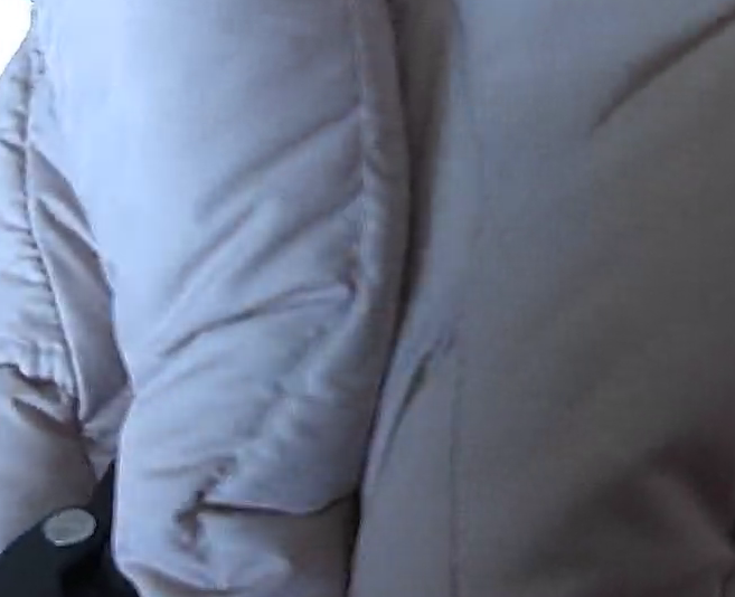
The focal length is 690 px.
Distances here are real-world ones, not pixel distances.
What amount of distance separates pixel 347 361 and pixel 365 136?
0.03 meters

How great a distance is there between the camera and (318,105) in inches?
3.15

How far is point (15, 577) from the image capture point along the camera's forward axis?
73 millimetres

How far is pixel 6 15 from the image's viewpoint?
6.251 ft

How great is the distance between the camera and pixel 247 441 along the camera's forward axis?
7.6 cm

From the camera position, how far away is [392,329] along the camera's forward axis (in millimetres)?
76

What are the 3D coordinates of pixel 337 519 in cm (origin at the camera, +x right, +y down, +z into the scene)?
(-0.3, 2.5, 7.6)

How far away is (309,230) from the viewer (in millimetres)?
78

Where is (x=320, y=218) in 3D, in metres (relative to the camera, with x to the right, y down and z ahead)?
(-0.005, -0.009, 0.078)

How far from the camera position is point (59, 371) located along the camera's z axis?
0.11 metres

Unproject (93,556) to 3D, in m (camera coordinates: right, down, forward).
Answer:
(-0.035, 0.034, 0.079)

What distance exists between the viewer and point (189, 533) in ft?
0.24

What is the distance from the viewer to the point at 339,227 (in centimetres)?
7.8
